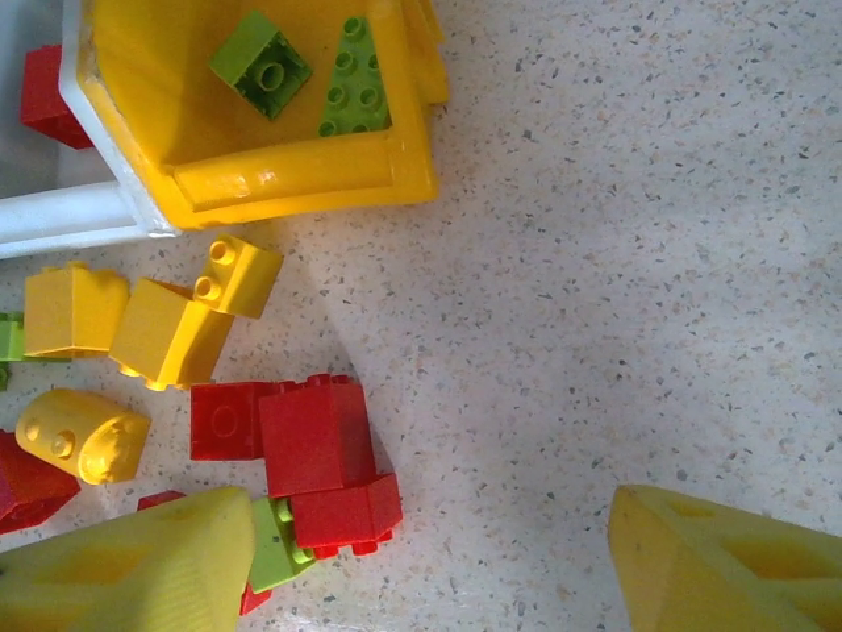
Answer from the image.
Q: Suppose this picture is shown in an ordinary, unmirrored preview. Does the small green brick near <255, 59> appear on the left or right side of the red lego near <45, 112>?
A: right
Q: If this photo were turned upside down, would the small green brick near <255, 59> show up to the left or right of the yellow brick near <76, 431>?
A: left
